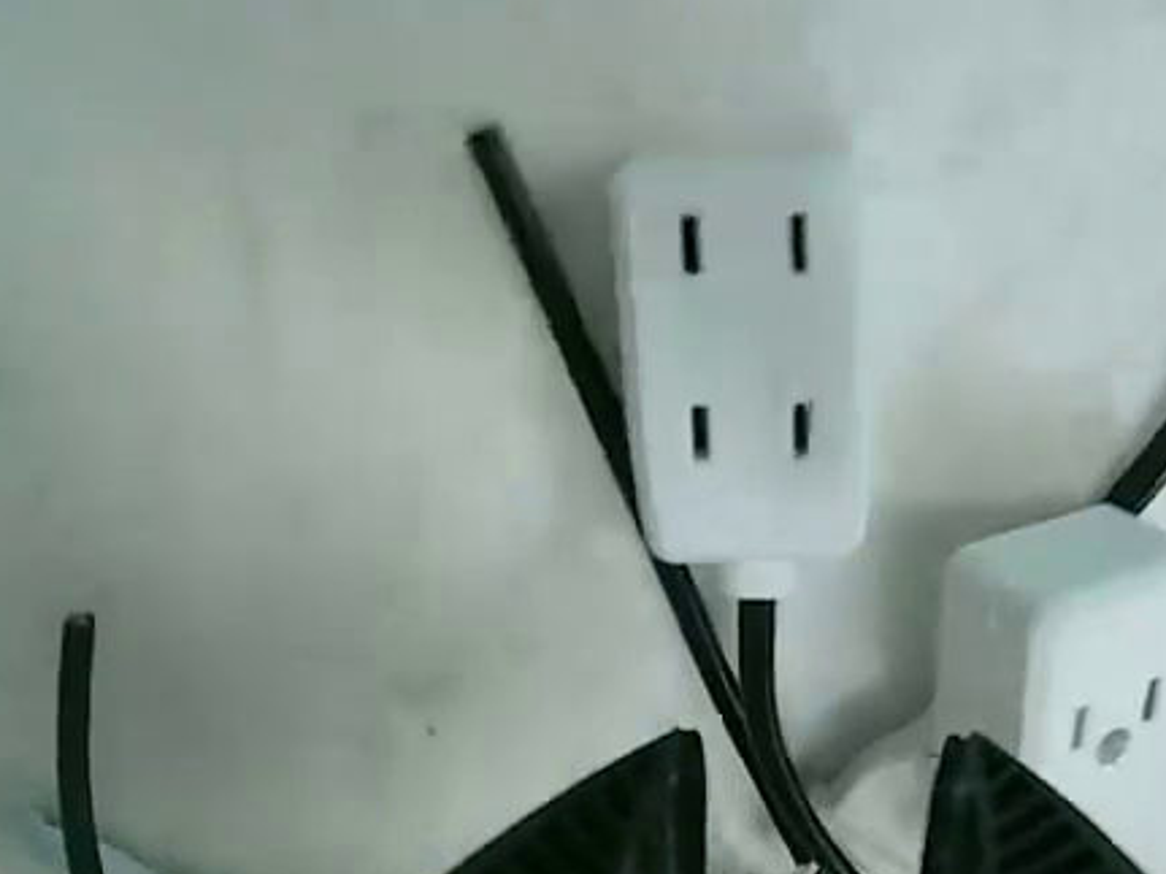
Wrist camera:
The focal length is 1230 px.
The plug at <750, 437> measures 2.7 centimetres across.
